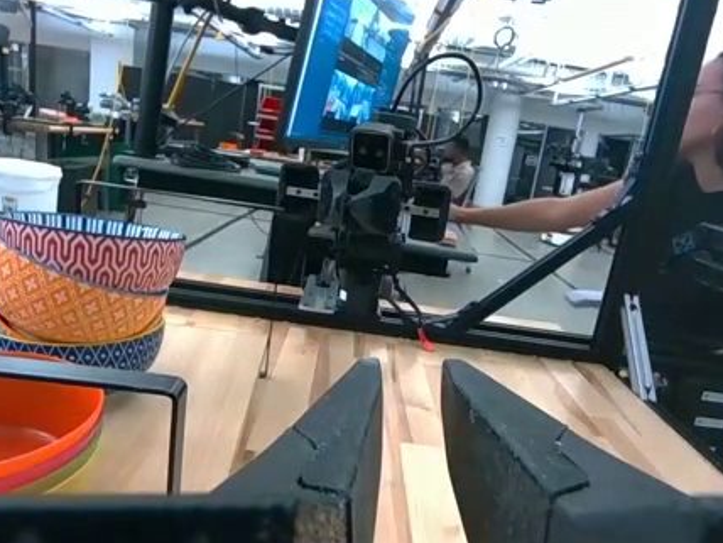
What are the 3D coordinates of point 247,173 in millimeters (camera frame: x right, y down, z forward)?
(-253, -217, 1221)

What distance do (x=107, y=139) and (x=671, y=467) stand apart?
16.569 feet

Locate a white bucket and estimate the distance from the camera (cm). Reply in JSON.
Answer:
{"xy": [22, 185], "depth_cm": 350.5}

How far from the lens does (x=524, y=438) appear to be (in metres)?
0.071

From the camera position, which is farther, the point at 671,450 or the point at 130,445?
the point at 671,450

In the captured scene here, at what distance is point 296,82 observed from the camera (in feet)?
3.304

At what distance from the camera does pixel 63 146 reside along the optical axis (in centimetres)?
456.5

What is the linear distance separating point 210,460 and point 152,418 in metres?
0.066

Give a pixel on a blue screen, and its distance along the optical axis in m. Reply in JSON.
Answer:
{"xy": [355, 53], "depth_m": 1.195}

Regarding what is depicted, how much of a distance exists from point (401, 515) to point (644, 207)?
55.4 centimetres

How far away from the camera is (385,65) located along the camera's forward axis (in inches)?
54.10

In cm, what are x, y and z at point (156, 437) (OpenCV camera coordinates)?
(-14.1, 11.4, 37.2)

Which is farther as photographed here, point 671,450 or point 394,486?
point 671,450

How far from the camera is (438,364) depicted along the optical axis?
68.6 centimetres

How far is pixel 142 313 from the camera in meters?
0.361

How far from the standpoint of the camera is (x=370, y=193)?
546 millimetres

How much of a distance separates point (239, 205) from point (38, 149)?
407.4 centimetres

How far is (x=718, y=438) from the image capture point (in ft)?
2.611

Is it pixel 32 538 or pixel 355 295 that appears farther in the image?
pixel 355 295
